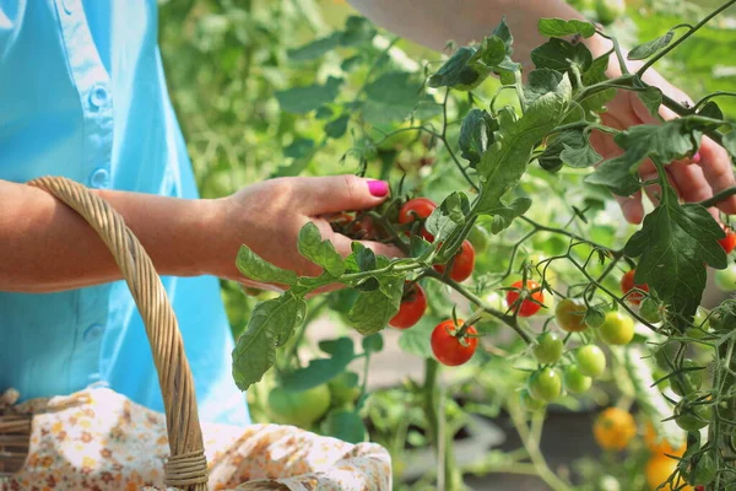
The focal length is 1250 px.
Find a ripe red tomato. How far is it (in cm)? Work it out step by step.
Position in the image: (453, 344)
Endpoints: (432, 332), (471, 354)
Apparent span = sqrt((471 - 432)**2 + (354 - 332)**2) = 45 px
True span ~ 3.4 cm
Depth = focal length * true span / apparent span = 1250 * 3.4 / 45 = 94.4 cm
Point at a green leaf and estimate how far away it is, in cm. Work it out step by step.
Position in the image: (519, 145)
Endpoints: (476, 210), (568, 79)
Apparent span = sqrt((568 - 476)**2 + (210 - 79)**2) = 160 px
True span ~ 9.6 cm
Depth = focal length * true span / apparent span = 1250 * 9.6 / 160 = 75.0 cm
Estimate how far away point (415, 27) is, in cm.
115.0
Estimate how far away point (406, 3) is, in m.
1.14
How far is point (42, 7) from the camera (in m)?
1.10
